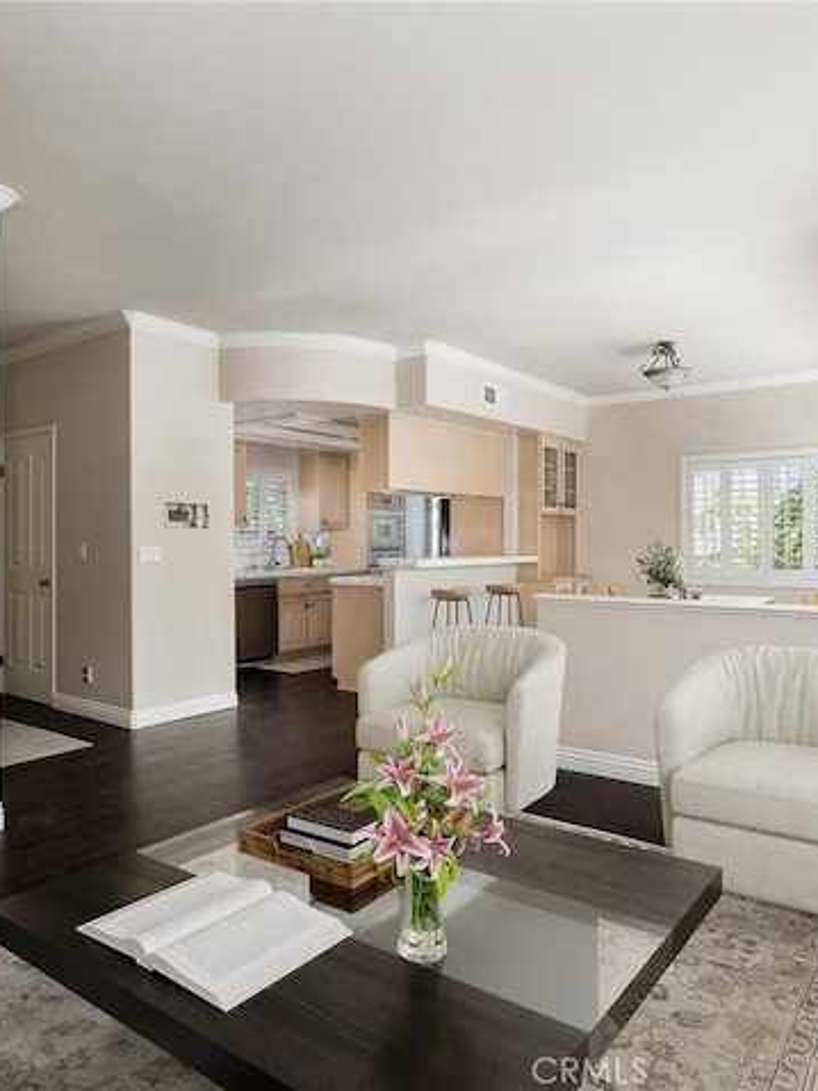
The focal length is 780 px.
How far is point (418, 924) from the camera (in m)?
1.669
